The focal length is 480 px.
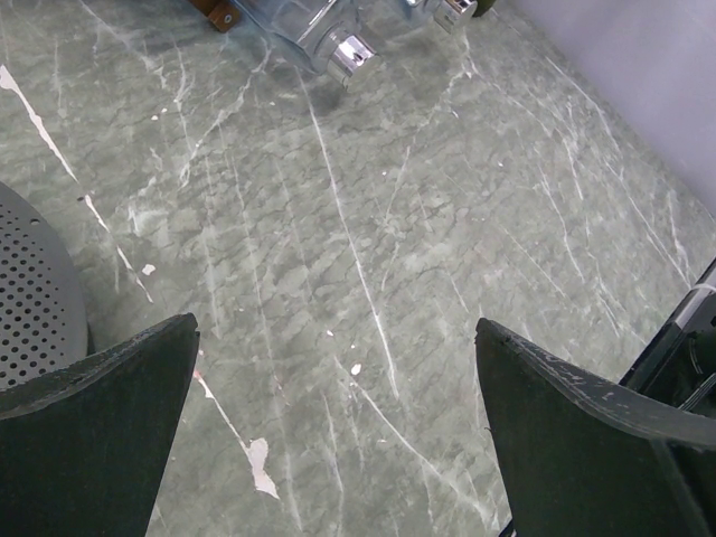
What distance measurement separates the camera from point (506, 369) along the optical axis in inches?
4.67

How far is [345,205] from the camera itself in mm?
372

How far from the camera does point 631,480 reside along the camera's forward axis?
0.215 ft

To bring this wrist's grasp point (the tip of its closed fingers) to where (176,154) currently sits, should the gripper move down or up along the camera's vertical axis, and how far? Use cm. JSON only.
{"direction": "up", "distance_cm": 9.8}

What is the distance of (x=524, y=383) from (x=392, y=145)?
1.128 ft

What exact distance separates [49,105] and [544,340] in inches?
15.57

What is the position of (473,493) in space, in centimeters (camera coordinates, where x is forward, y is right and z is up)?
(30.2, 7.3, -14.2)

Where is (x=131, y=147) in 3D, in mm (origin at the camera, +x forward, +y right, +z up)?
(326, -154, 82)

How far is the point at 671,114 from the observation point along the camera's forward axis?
0.61m

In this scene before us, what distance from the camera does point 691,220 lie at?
556mm

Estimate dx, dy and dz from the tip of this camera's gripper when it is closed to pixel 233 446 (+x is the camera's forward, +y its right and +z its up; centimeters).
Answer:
(11.4, -6.1, -8.0)

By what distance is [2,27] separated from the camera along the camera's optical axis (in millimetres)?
332

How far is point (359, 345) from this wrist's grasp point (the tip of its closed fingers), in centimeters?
17.5

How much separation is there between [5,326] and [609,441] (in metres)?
0.21

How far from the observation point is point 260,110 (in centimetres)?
38.5

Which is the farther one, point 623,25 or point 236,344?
point 623,25

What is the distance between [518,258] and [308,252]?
0.19m

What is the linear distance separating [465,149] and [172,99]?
0.857 feet

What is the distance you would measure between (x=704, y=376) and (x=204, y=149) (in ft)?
1.47

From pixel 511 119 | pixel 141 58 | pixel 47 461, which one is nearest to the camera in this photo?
pixel 47 461

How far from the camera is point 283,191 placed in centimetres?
35.6

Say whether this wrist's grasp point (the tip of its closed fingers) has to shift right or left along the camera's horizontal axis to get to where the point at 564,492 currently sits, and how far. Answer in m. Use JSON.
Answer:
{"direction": "right", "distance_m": 0.044}

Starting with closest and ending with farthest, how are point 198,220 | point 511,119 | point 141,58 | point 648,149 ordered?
point 198,220 → point 141,58 → point 511,119 → point 648,149

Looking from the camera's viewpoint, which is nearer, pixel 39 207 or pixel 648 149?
pixel 39 207

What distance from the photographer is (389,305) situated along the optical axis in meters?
0.34

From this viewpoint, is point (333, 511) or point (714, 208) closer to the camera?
point (333, 511)

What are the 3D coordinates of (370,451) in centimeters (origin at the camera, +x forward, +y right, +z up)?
(29.1, 0.8, -11.0)
